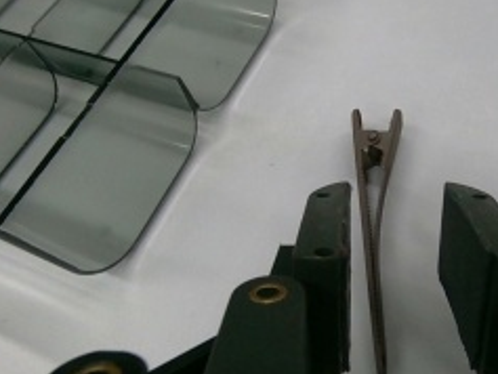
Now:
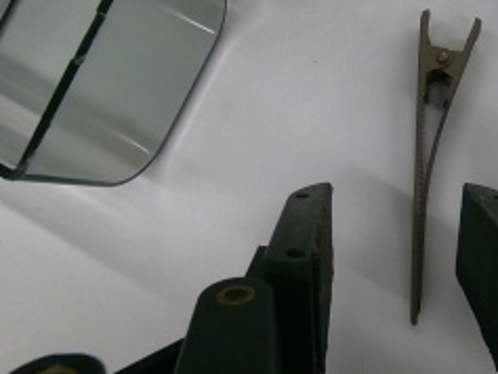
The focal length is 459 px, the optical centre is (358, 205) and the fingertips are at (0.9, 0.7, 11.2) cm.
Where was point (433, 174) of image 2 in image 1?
[381, 237]
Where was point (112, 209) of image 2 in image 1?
[78, 310]
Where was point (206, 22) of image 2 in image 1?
[179, 141]
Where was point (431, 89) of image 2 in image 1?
[371, 171]
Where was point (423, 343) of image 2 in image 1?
out of view
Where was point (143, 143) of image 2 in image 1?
[117, 243]
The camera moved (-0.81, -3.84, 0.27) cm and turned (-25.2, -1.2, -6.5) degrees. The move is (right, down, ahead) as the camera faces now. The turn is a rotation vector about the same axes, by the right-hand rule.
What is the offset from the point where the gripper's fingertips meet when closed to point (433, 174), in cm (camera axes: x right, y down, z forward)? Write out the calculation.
Same point in image 1: (381, 237)
Lens distortion: small
Corrected for the turn = (381, 237) rotated by (25.2, 1.2, 6.5) degrees = (401, 31)
Shift in y = 31 − 174 = -143 px
Pixels from centre = 31 − 205 = -174 px
Depth = (focal length × move down − pixels from centre × move ahead) ÷ shift = (459 × (-3.84) − (-174) × 0.27) ÷ (-143) = (-1762.56 − (-46.98)) ÷ (-143) = -1715.58 ÷ (-143) = 12.0 cm
Right of the camera = (x − centre x) × depth ÷ focal length = (433 − 358) × 12.0 ÷ 459 = 2.0 cm
Down from the camera = (y − centre y) × depth ÷ focal length = (174 − 205) × 12.0 ÷ 459 = -0.8 cm
Offset = (right, down, depth) − fingertips = (2.0, -0.8, 12.0) − (0.9, 0.7, 11.2) = (1.1, -1.5, 0.8) cm
Between the fingers? maybe
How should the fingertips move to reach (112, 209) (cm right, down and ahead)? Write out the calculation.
Same point in image 1: (78, 310)
Lens distortion: small
Corrected for the turn = (78, 310) rotated by (25.2, 1.2, 6.5) degrees = (89, 73)
Shift in y = 73 − 209 = -136 px
Pixels from centre = 73 − 205 = -132 px
Depth = (focal length × move down − pixels from centre × move ahead) ÷ shift = (459 × (-3.84) − (-132) × 0.27) ÷ (-136) = (-1762.56 − (-35.64)) ÷ (-136) = -1726.92 ÷ (-136) = 12.7 cm
Right of the camera = (x − centre x) × depth ÷ focal length = (112 − 358) × 12.7 ÷ 459 = -6.8 cm
Down from the camera = (y − centre y) × depth ÷ focal length = (209 − 205) × 12.7 ÷ 459 = 0.1 cm
Offset = (right, down, depth) − fingertips = (-6.8, 0.1, 12.7) − (0.9, 0.7, 11.2) = (-7.7, -0.6, 1.5) cm
Between the fingers? no
